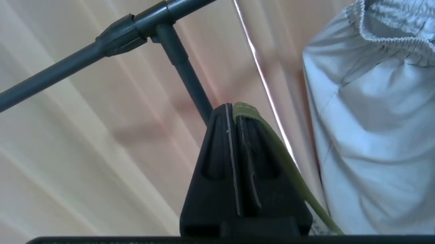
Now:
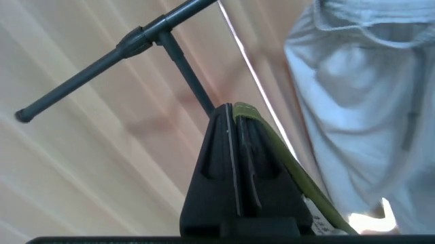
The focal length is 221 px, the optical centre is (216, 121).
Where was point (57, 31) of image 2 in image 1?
[32, 14]
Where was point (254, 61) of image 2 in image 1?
[266, 68]
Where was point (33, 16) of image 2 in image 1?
out of view
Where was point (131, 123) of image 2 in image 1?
[119, 128]
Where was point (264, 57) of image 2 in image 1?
[279, 65]
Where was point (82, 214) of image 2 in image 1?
[57, 225]
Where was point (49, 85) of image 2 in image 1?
[21, 79]
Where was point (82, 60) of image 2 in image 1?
[63, 52]
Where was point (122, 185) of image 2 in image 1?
[104, 196]
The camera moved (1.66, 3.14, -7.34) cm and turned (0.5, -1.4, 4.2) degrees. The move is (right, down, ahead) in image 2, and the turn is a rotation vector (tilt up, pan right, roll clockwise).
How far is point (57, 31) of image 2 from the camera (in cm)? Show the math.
Match in image 1: (32, 14)
Lens distortion: small
Corrected for the turn = (32, 14) rotated by (-0.5, 1.4, -4.2) degrees = (35, 32)
Shift in x = 35 - 57 = -22 px
Pixels from centre = 35 - 216 = -181 px
Depth = (focal length * move right - pixels from centre * move ahead) / shift = (221 * 1.66 - (-181) * (-7.34)) / (-22) = (366.86 - 1328.54) / (-22) = -961.68 / (-22) = 43.7 cm
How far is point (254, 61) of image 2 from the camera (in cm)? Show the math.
Match in image 1: (266, 68)
Lens distortion: small
Corrected for the turn = (266, 68) rotated by (-0.5, 1.4, -4.2) degrees = (268, 66)
Shift in x = 268 - 254 = 14 px
Pixels from centre = 268 - 216 = 52 px
Depth = (focal length * move right - pixels from centre * move ahead) / shift = (221 * 1.66 - 52 * (-7.34)) / 14 = (366.86 - (-381.68)) / 14 = 748.54 / 14 = 53.5 cm
